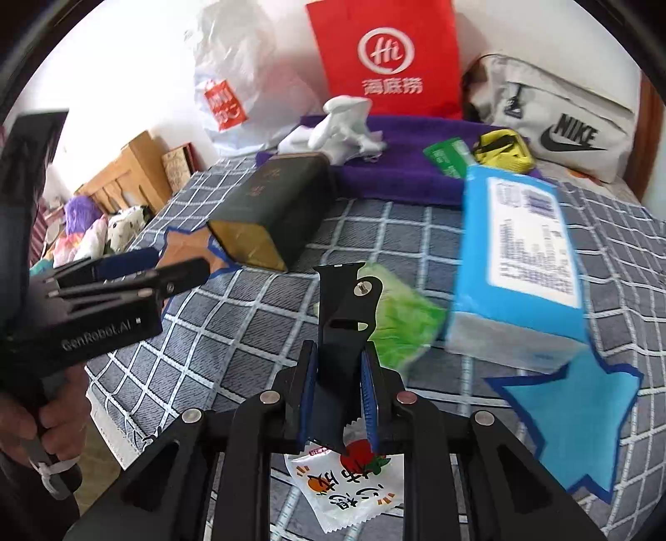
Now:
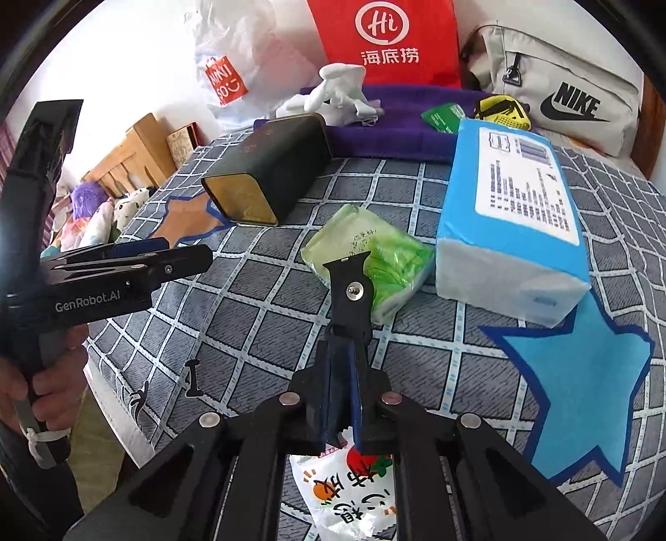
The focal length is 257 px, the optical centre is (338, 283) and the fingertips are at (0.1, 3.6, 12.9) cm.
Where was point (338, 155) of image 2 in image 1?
[343, 195]
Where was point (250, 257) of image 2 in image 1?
[260, 307]
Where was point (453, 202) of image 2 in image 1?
[468, 273]
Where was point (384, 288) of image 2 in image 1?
[402, 349]
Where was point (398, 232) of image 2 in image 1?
[411, 291]
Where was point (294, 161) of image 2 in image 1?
[301, 206]
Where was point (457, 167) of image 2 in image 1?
[470, 230]
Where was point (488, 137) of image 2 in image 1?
[496, 191]
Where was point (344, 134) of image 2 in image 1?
[350, 175]
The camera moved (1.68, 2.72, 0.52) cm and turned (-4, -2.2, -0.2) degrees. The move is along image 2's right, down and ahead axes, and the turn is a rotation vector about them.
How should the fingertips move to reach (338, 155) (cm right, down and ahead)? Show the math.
In image 1: (343, 195)
Lens distortion: too large to triangulate
Estimated depth ≈ 26.5 cm
Right of the camera ≈ 0.0 cm
Down from the camera ≈ -14.5 cm
Offset = (right, down, depth) - fingertips = (0.0, -14.5, 26.5) - (0.1, 3.6, 12.9) = (-0.1, -18.1, 13.6) cm
Between the fingers? no
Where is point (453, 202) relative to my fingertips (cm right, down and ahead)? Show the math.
In image 1: (468, 273)
Lens distortion: too large to triangulate
Estimated depth ≈ 12.0 cm
Right of the camera ≈ 6.0 cm
Down from the camera ≈ -4.2 cm
Offset = (right, down, depth) - fingertips = (6.0, -4.2, 12.0) - (0.1, 3.6, 12.9) = (5.9, -7.8, -0.9) cm
Between the fingers? no
